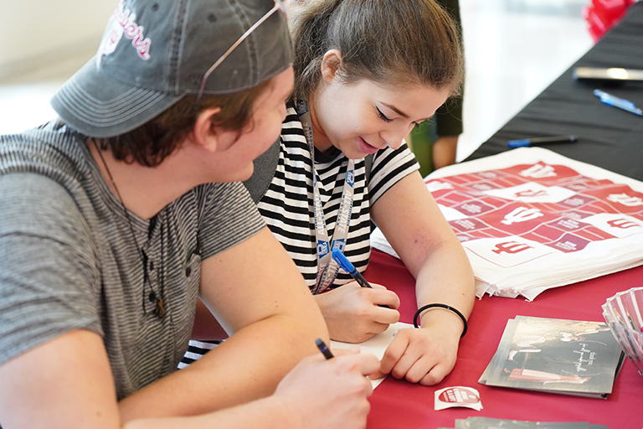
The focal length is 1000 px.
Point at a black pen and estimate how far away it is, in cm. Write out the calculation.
Position in the image: (540, 141)
Endpoints: (506, 144), (575, 138)
Size in pixels = √((575 − 506)² + (144 − 138)²) = 69 px
Actual size ≈ 12.1 cm
Depth = focal length × actual size / size in pixels = 1000 × 12.1 / 69 = 175.4 cm
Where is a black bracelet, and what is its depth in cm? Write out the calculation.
Position in the image: (440, 307)
Endpoints: (415, 312), (465, 319)
Size in pixels = √((465 − 415)² + (319 − 312)²) = 50 px
Actual size ≈ 6.2 cm
Depth = focal length × actual size / size in pixels = 1000 × 6.2 / 50 = 124.0 cm
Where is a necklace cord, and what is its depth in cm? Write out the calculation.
Position in the image: (136, 243)
Endpoints: (92, 139), (164, 315)
Size in pixels = √((164 − 92)² + (315 − 139)²) = 190 px
Actual size ≈ 19.5 cm
Depth = focal length × actual size / size in pixels = 1000 × 19.5 / 190 = 102.6 cm
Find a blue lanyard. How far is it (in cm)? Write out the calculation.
Position in the image: (321, 225)
Endpoints: (307, 101), (327, 287)
Size in pixels = √((327 − 307)² + (287 − 101)²) = 187 px
Actual size ≈ 24.7 cm
Depth = focal length × actual size / size in pixels = 1000 × 24.7 / 187 = 132.1 cm
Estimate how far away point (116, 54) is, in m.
0.932
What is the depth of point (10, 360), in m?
0.860
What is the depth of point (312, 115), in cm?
132.7
